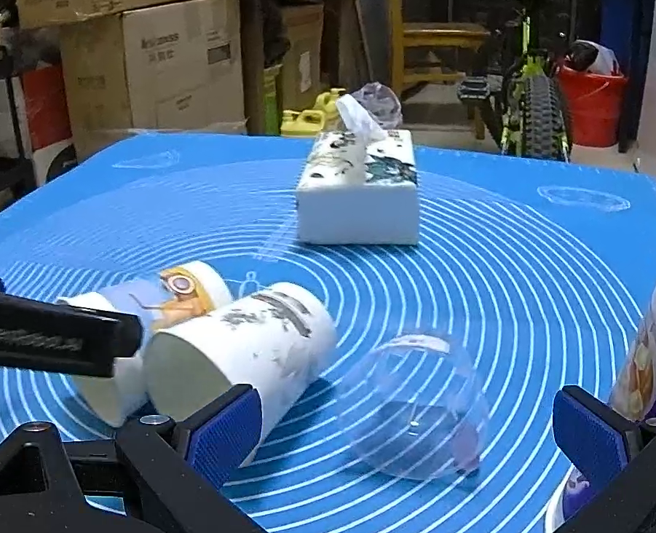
Q: Between the surface at [352, 62] and the surface at [197, 196], which is further from where the shot was taken?
A: the surface at [352, 62]
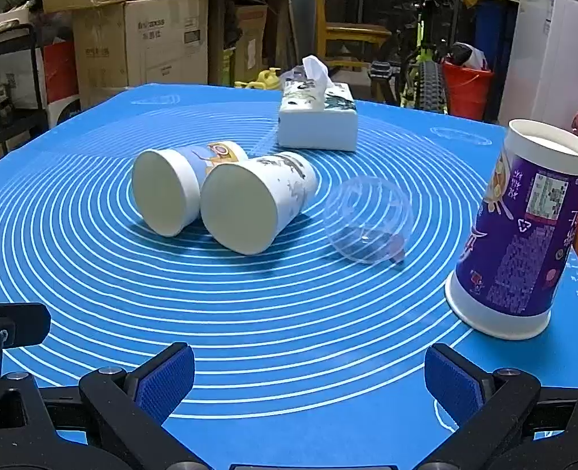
Q: Between the surface at [165, 328] and the surface at [180, 413], which is further from where the shot was taken?
A: the surface at [165, 328]
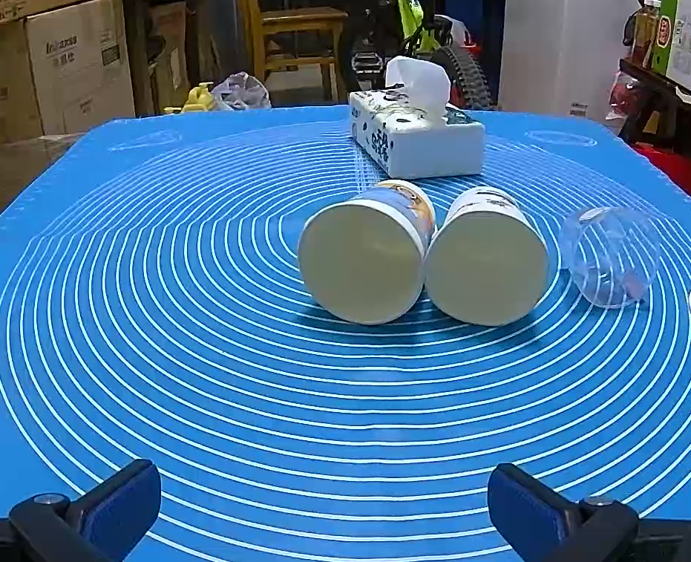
Q: Between the surface at [225, 450] and the surface at [204, 24], which is further from where the shot was taken?
A: the surface at [204, 24]
